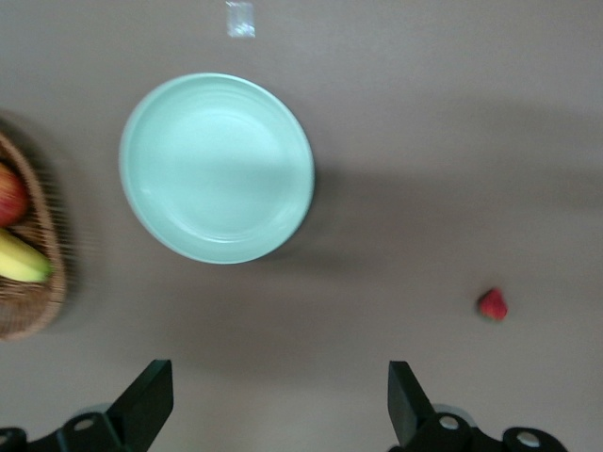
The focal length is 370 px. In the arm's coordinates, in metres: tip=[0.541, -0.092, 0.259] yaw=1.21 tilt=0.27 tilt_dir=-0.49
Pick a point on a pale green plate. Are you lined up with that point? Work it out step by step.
Pale green plate: at (218, 169)
Going straight down, the gripper lands at: (302, 209)
Error right in the image ≈ -0.091 m
Error up in the image ≈ 0.040 m
Image right, in the arm's axes = (cos(yaw), sin(yaw)) = (cos(1.21), sin(1.21)) = (0.353, 0.936)
Image up, in the arm's axes = (-sin(yaw), cos(yaw)) = (-0.936, 0.353)
Move = error right × image right + error up × image up = -0.091 × (0.353, 0.936) + 0.040 × (-0.936, 0.353) = (-0.070, -0.071) m
Target = tip + move = (0.541, -0.092) + (-0.070, -0.071) = (0.471, -0.163) m
Distance to move = √((-0.070)² + (-0.071)²) = 0.100 m
Lined up (within 0.02 m)? 0.100 ≥ 0.02, so no
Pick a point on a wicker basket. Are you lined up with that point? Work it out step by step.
Wicker basket: at (42, 297)
Going straight down, the gripper lands at: (302, 209)
Error right in the image ≈ -0.316 m
Error up in the image ≈ -0.109 m
Image right, in the arm's axes = (cos(yaw), sin(yaw)) = (cos(1.21), sin(1.21)) = (0.353, 0.936)
Image up, in the arm's axes = (-sin(yaw), cos(yaw)) = (-0.936, 0.353)
Move = error right × image right + error up × image up = -0.316 × (0.353, 0.936) + (-0.109) × (-0.936, 0.353) = (-0.010, -0.334) m
Target = tip + move = (0.541, -0.092) + (-0.010, -0.334) = (0.531, -0.426) m
Distance to move = √((-0.010)² + (-0.334)²) = 0.334 m
Lined up (within 0.02 m)? 0.334 ≥ 0.02, so no
